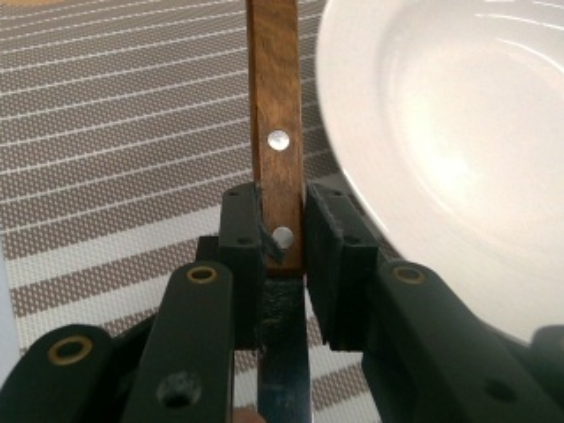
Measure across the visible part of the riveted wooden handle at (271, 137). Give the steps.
Physical size ≈ 1.2 cm
Edge pixels: (253, 138), (300, 136)
Size in the image = √((300 - 253)² + (138 - 136)²) = 47 px
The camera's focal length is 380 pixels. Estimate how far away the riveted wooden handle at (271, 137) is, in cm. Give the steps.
Distance from the camera = focal length × physical size / size in the image = 380 × 1.2 / 47 = 9.7 cm
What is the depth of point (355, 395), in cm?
15.2
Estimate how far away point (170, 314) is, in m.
0.06
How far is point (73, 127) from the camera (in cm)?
17.3
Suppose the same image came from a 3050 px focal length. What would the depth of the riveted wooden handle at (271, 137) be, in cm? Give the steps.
Distance from the camera = focal length × physical size / size in the image = 3050 × 1.2 / 47 = 77.9 cm
